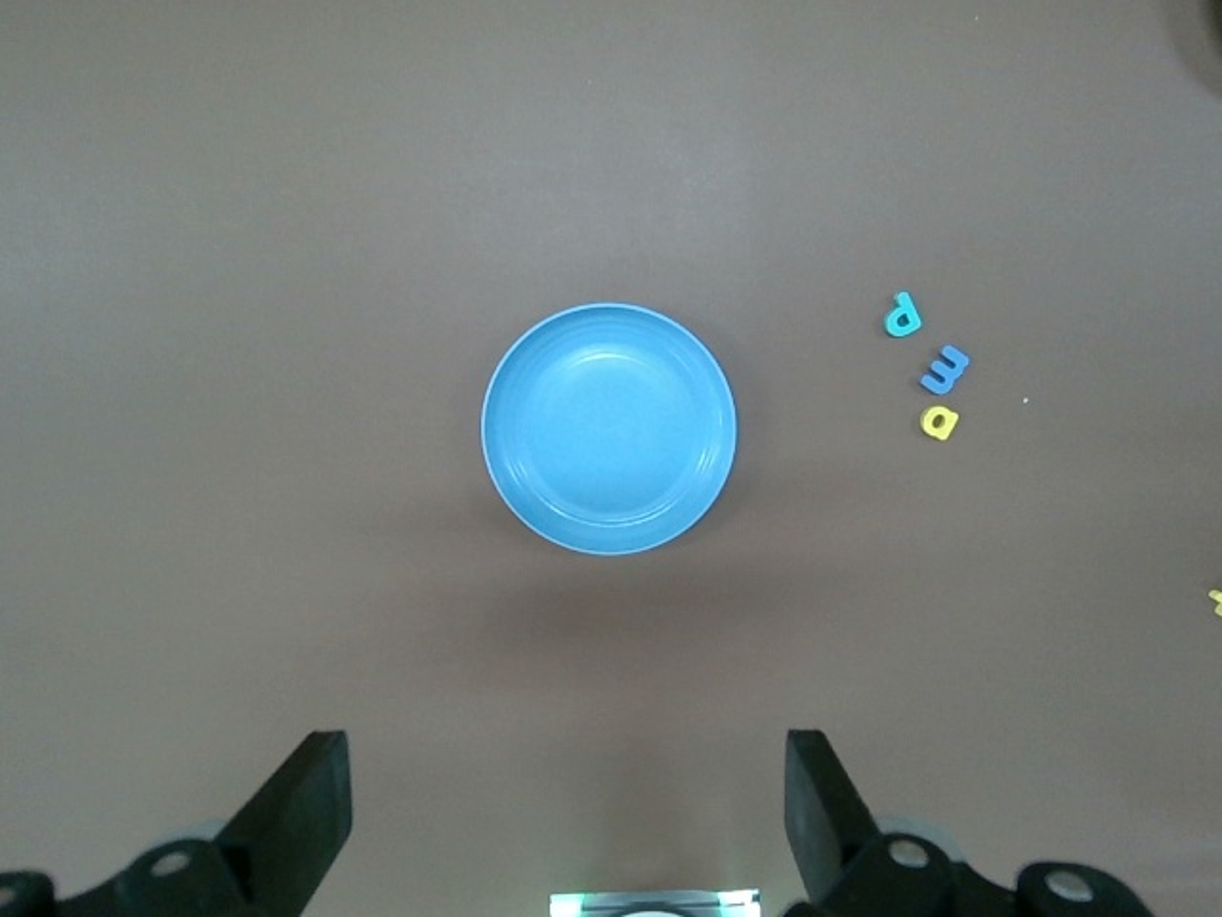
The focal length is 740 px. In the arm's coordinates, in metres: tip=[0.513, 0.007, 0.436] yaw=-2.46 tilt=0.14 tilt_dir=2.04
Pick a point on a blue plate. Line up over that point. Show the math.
Blue plate: pixel (608, 405)
Spot straight below the gripper: (620, 420)
Gap right in the picture: about -0.010 m
Gap up in the picture: about 0.012 m
Picture right, in the arm's axes = (cos(yaw), sin(yaw)) = (cos(-2.46), sin(-2.46)) = (-0.777, -0.630)
Picture up, in the arm's axes = (-sin(yaw), cos(yaw)) = (0.630, -0.777)
Move = gap right * picture right + gap up * picture up = -0.010 * (-0.777, -0.630) + 0.012 * (0.630, -0.777) = (0.015, -0.003) m
Goal = tip + move = (0.513, 0.007) + (0.015, -0.003) = (0.528, 0.004) m
Length of the move = sqrt(0.015^2 + (-0.003)^2) = 0.015 m
Lined up to begin with (within 0.02 m)? 0.015 < 0.02, so yes
